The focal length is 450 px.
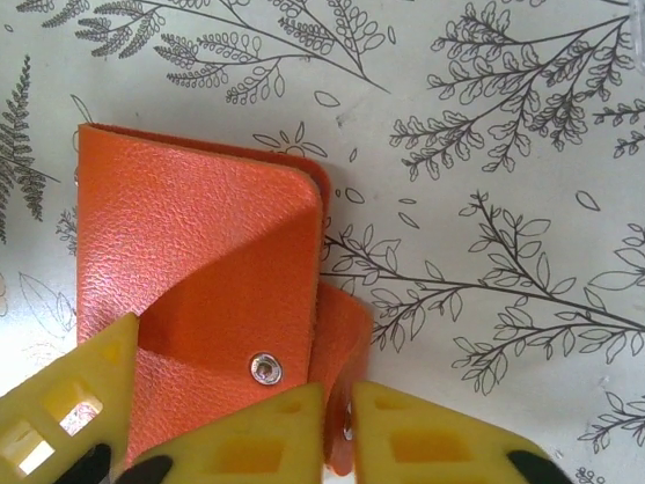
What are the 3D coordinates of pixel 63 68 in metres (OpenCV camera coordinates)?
(-0.075, -0.050, 0.129)

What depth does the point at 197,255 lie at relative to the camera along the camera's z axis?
0.109m

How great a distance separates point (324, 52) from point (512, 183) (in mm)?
52

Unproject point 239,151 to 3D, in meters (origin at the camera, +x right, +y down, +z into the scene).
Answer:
(-0.021, -0.023, 0.116)

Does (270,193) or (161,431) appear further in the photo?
(161,431)

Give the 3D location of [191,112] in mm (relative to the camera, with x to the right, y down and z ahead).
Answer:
(-34, -34, 119)

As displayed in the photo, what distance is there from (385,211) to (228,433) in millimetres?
59

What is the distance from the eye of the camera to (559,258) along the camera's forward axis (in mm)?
96

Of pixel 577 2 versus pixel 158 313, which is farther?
pixel 158 313

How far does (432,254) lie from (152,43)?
0.297ft

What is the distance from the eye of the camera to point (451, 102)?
0.318 feet

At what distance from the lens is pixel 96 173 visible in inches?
4.53

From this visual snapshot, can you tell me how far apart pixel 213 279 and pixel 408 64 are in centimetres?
6.7

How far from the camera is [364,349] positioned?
0.368ft

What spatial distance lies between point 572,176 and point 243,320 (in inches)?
3.13

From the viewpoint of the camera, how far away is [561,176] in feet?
0.304

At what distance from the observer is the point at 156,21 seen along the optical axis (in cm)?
11.6

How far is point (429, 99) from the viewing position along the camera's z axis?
0.098m

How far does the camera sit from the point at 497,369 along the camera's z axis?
0.348ft

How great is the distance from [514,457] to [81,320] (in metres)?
0.117
